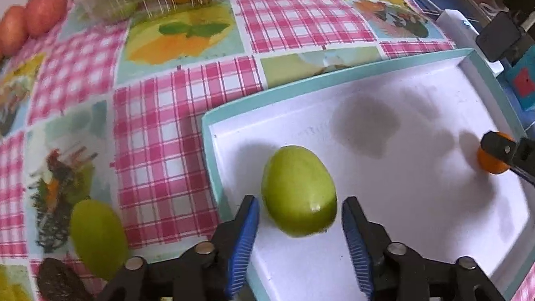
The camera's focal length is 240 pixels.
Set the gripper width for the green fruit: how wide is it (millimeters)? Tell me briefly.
Around 34 mm, I'd say.
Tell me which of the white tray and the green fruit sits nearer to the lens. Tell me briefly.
The green fruit, I think.
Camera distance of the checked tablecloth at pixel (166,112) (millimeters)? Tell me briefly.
Estimated at 159 mm.
